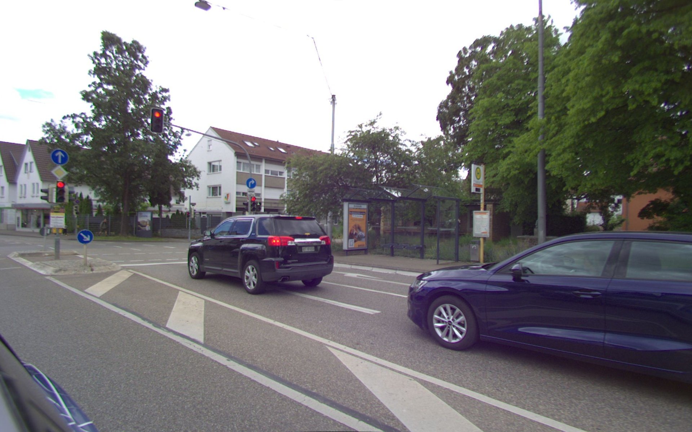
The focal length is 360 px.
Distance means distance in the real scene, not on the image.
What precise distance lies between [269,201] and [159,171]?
14583 millimetres

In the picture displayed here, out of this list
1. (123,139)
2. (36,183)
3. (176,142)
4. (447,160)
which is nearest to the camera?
(447,160)

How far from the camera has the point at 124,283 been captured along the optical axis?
356 inches

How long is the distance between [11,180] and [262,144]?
3613 cm

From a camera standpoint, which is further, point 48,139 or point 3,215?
point 3,215

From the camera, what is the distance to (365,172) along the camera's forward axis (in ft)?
57.6

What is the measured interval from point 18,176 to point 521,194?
198ft

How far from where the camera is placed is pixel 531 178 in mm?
20161

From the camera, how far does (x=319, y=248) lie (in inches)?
305

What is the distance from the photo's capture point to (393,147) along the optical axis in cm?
1584

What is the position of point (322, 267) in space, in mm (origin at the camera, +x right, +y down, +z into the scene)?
(-394, 1110, 7801)

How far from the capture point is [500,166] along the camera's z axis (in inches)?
866

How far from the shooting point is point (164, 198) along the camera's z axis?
37.0 metres

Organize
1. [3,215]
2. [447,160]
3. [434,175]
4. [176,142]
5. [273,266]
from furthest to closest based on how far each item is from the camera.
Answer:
[3,215] > [176,142] > [447,160] > [434,175] > [273,266]

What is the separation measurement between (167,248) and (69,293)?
20.0m

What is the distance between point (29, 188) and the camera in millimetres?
46145

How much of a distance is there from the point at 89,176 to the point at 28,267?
1027 inches

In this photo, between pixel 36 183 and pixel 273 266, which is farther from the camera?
pixel 36 183

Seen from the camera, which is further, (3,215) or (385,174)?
(3,215)

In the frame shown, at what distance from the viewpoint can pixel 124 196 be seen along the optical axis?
32.7 meters

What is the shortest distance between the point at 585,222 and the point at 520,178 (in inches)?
783

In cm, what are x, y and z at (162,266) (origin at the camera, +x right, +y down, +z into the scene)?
(-681, 191, 1370)

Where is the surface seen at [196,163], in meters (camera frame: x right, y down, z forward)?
(-18.77, -6.50, 46.85)
